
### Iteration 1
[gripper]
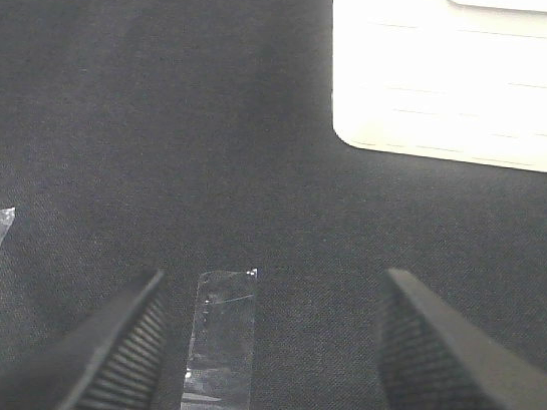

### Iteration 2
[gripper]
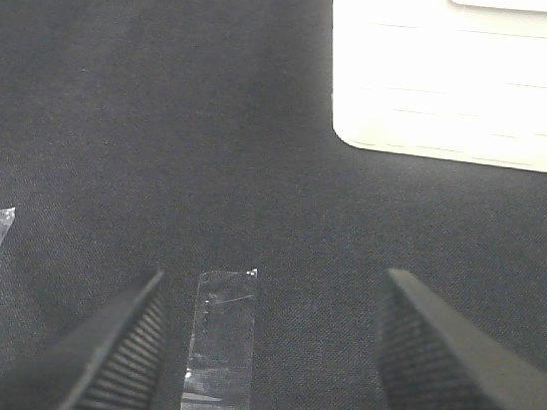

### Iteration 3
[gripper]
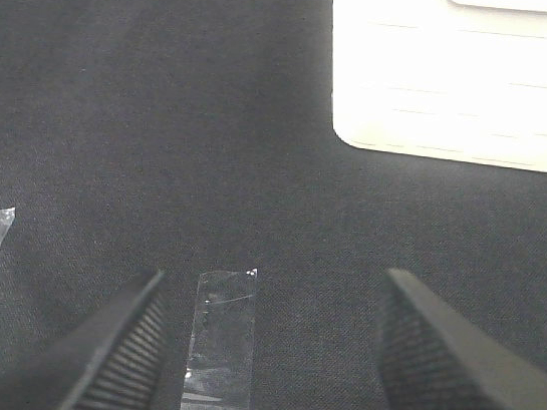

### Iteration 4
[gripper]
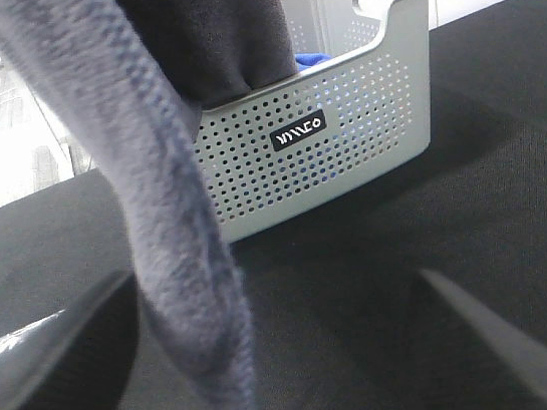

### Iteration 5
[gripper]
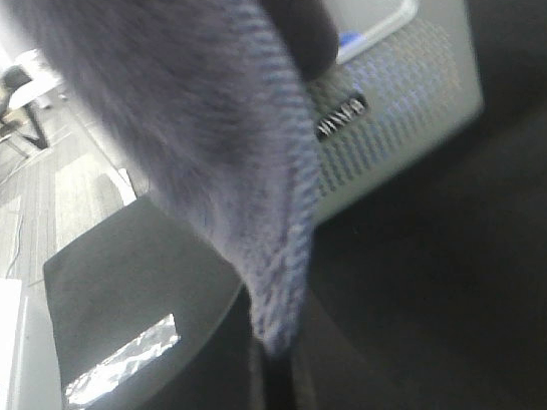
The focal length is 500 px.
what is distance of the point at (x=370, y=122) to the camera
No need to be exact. The camera is separated from the point at (x=370, y=122) by 0.46 m.
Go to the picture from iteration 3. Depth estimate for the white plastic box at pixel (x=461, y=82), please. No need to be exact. Along the camera's viewing axis, the white plastic box at pixel (x=461, y=82) is 0.37 m out.
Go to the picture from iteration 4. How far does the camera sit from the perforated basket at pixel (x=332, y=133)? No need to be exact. Seen from the camera, the perforated basket at pixel (x=332, y=133) lies at a depth of 0.48 m.
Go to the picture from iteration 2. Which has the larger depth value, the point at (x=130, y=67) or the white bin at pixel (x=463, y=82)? Of the point at (x=130, y=67) and the white bin at pixel (x=463, y=82), the one with the larger depth is the point at (x=130, y=67).
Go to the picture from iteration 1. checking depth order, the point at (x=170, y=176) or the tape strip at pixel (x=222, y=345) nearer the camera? The point at (x=170, y=176) and the tape strip at pixel (x=222, y=345) differ in depth, and the closer of them is the tape strip at pixel (x=222, y=345).
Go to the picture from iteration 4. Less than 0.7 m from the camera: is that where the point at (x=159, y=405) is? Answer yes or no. Yes
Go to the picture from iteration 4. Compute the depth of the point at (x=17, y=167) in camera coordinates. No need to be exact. The camera is separated from the point at (x=17, y=167) by 2.80 m.
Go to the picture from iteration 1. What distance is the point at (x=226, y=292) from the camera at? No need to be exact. The z-distance from the camera to the point at (x=226, y=292) is 0.38 m.
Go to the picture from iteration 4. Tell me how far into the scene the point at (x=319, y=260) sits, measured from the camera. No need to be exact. The camera's distance to the point at (x=319, y=260) comes out to 0.46 m.
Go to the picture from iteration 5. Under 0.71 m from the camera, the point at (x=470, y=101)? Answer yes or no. Yes
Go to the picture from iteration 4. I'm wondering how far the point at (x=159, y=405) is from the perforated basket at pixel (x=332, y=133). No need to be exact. The distance separating the perforated basket at pixel (x=332, y=133) and the point at (x=159, y=405) is roughly 0.28 m.
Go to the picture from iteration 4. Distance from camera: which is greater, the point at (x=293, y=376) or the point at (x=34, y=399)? Between the point at (x=34, y=399) and the point at (x=293, y=376), the one that lies farther from the camera is the point at (x=293, y=376).
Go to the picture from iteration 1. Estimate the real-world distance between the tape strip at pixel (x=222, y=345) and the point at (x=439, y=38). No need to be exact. The vector from the tape strip at pixel (x=222, y=345) to the point at (x=439, y=38) has a length of 0.26 m.
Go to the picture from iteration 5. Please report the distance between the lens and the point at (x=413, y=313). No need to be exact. The camera sees the point at (x=413, y=313) at a depth of 0.38 m.
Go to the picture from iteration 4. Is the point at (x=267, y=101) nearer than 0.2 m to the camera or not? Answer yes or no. No
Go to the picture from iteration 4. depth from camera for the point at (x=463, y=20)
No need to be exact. The camera is separated from the point at (x=463, y=20) by 0.84 m.
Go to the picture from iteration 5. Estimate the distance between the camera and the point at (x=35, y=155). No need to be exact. Along the camera's viewing axis, the point at (x=35, y=155) is 4.03 m out.
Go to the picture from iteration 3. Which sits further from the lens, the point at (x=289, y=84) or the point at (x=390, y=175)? Of the point at (x=390, y=175) and the point at (x=289, y=84), the more distant from the viewpoint is the point at (x=289, y=84).
